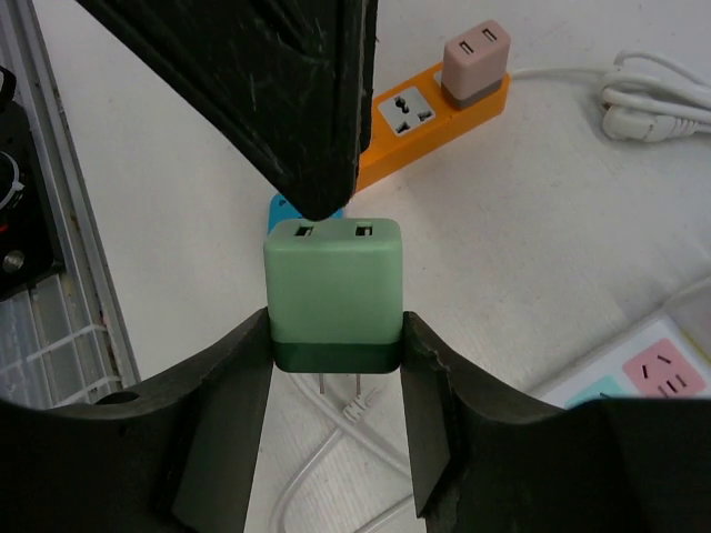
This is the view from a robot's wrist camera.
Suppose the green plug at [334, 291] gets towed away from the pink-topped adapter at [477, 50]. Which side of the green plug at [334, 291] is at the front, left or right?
left

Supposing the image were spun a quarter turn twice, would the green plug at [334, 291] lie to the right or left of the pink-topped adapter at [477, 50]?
right

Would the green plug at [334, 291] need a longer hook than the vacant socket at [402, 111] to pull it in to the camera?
no

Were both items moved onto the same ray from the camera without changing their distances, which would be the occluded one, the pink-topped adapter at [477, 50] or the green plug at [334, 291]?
the pink-topped adapter

